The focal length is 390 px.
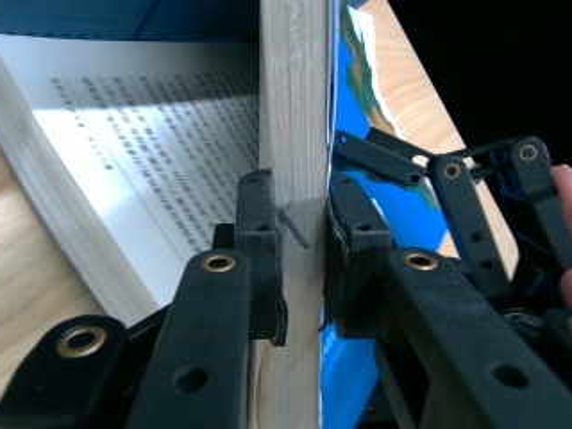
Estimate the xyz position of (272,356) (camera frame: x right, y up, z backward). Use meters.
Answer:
(-0.003, -0.036, -0.099)

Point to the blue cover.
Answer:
[349,108]

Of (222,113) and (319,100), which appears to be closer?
(319,100)

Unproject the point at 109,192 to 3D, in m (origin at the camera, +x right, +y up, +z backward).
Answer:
(-0.062, 0.008, -0.134)

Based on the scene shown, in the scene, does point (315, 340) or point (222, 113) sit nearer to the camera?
point (315, 340)

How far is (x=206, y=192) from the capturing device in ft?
0.542

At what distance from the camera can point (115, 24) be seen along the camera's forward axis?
0.147 meters

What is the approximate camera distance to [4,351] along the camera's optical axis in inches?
4.64

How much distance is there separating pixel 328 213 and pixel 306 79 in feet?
0.103

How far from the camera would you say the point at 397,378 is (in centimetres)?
7.2

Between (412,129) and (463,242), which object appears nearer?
(463,242)

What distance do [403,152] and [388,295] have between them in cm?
8.0

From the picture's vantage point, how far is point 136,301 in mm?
132

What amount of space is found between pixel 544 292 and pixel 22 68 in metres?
0.190

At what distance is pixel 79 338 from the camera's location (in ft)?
0.195

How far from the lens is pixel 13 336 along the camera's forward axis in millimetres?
121

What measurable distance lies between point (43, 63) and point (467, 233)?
15.8 cm

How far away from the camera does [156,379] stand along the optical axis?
0.049m
